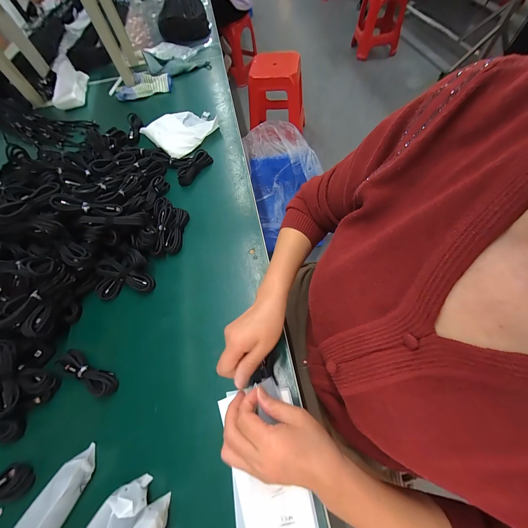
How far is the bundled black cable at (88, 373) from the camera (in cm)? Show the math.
Endpoints: (65, 353), (113, 393)
Actual span ≈ 10.1 cm
Span in pixels = √((113 - 65)² + (393 - 353)²) = 62 px
Focal length ≈ 230 px
Depth = focal length × actual span / span in pixels = 230 × 10.1 / 62 = 37.5 cm
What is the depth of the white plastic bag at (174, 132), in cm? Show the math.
Endpoints: (160, 148), (215, 116)
Actual span ≈ 18.1 cm
Span in pixels = √((215 - 160)² + (148 - 116)²) = 64 px
Depth = focal length × actual span / span in pixels = 230 × 18.1 / 64 = 65.0 cm
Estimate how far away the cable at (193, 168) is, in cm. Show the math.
Endpoints: (178, 182), (208, 153)
Actual span ≈ 10.4 cm
Span in pixels = √((208 - 178)² + (182 - 153)²) = 42 px
Depth = focal length × actual span / span in pixels = 230 × 10.4 / 42 = 57.0 cm
